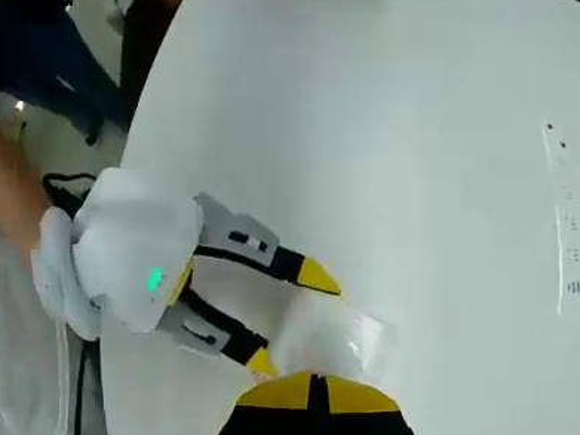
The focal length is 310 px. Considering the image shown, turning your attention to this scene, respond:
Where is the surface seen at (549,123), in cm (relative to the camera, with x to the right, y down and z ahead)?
(38.0, -14.5, 32.9)

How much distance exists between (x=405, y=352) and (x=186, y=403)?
0.811 feet

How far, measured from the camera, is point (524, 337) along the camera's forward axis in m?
0.270

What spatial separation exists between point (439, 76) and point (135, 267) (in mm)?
419

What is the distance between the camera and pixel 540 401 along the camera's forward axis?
244 millimetres

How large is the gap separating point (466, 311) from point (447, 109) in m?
0.248

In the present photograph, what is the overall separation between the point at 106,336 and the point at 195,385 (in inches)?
5.17

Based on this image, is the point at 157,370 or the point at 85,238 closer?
the point at 85,238

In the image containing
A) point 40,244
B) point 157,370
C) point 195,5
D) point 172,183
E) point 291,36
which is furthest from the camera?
point 195,5

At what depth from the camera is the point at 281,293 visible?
31.3 centimetres

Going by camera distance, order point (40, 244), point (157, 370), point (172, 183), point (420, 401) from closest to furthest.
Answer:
1. point (40, 244)
2. point (420, 401)
3. point (157, 370)
4. point (172, 183)

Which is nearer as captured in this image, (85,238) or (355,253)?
(85,238)

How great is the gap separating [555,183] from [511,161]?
0.267 ft

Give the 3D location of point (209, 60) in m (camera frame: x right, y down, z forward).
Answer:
(-0.117, -0.226, 0.400)

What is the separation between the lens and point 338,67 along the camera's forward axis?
374 millimetres

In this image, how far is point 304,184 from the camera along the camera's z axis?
339mm

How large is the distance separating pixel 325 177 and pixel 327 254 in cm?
8.4

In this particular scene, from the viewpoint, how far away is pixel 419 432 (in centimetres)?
26.0

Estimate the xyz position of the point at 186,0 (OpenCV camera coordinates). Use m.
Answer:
(-0.196, -0.398, 0.451)

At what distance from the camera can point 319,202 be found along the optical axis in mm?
332

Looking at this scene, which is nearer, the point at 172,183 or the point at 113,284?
the point at 113,284

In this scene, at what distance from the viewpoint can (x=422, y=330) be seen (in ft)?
0.947

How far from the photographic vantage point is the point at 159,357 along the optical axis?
308 mm
